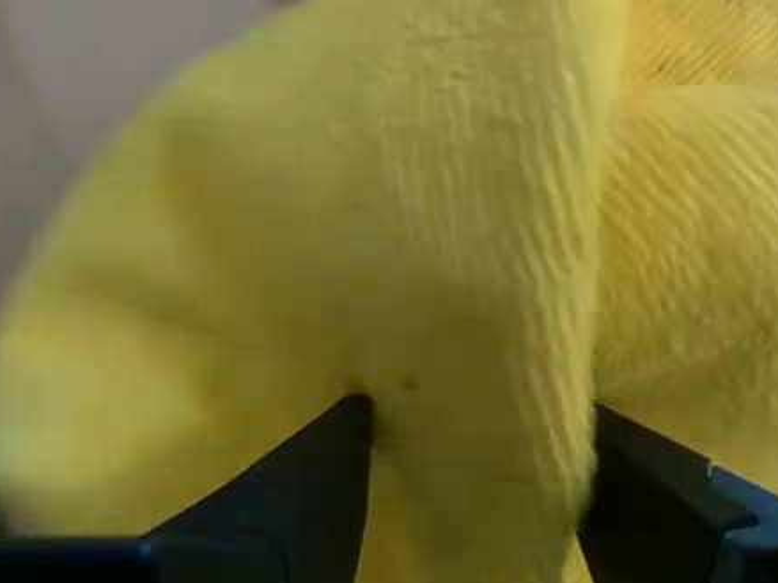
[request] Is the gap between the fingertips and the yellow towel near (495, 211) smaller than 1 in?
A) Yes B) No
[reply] B
